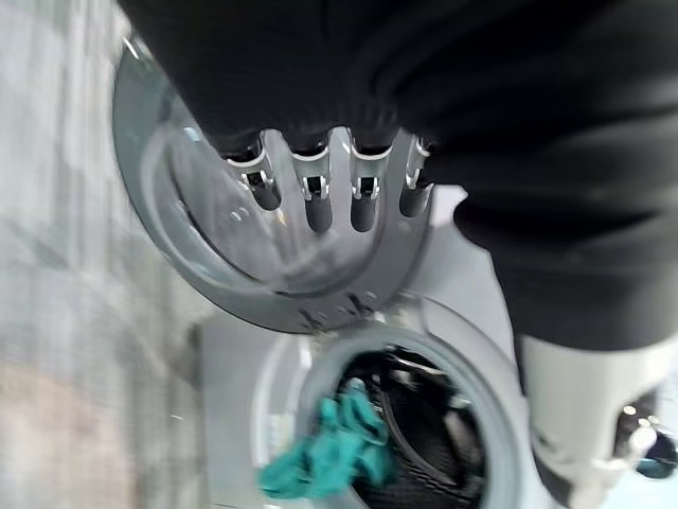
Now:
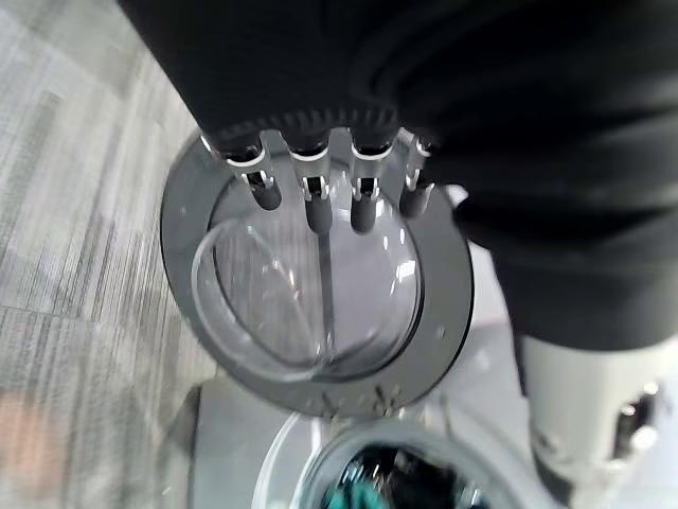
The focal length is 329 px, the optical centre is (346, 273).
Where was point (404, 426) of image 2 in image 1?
[384, 330]
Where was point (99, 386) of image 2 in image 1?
[97, 329]
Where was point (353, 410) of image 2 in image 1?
[334, 323]
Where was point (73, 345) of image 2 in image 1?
[64, 293]
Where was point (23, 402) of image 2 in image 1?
[25, 347]
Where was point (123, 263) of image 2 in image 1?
[99, 211]
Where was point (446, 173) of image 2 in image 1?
on the gripper
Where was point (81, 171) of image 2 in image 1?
[36, 120]
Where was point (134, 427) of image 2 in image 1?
[139, 364]
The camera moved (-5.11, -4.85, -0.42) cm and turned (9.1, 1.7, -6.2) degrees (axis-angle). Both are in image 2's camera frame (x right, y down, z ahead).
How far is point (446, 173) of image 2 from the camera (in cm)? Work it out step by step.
In image 1: it moves with the camera, so can't triangulate
Depth ≈ 6.9 cm
